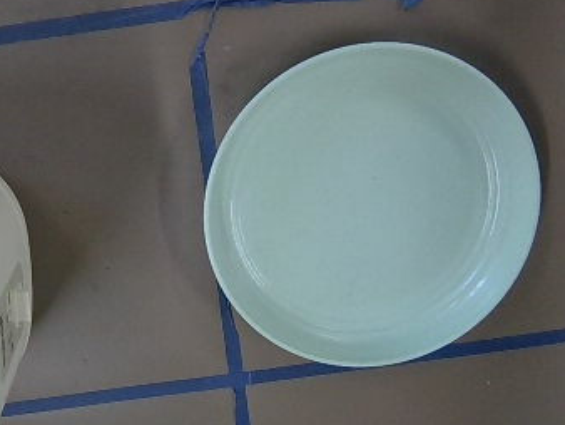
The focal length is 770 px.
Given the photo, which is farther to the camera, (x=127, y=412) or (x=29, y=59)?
(x=127, y=412)

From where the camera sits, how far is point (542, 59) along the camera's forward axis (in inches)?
18.61

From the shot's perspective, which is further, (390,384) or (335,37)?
(390,384)

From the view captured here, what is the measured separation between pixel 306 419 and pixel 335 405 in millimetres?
21

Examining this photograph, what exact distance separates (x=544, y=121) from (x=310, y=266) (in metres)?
0.166

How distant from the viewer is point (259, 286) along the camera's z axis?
0.481m

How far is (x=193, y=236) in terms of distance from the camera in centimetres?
48.1

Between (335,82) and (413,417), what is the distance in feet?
0.783

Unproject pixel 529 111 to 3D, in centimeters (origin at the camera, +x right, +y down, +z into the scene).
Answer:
(14.8, -6.1, 48.1)

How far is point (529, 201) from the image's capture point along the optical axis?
477mm

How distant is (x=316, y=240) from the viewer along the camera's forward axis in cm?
48.1

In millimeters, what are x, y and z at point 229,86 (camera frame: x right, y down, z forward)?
(-31, -74, 457)

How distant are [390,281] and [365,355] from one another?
1.96 inches

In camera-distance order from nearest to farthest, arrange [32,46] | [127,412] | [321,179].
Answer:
[32,46] < [321,179] < [127,412]

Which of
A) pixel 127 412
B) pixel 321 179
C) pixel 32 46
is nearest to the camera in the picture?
pixel 32 46

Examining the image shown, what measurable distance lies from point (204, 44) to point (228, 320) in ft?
0.575

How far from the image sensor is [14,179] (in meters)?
0.458

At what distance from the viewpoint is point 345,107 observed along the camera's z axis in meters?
0.457

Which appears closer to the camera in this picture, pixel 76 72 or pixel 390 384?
pixel 76 72

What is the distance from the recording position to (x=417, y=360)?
0.521 meters

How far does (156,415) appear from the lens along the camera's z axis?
1.682 feet

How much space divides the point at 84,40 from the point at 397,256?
23.0 cm

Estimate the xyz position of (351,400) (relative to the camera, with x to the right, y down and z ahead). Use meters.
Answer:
(0.047, 0.128, 0.525)
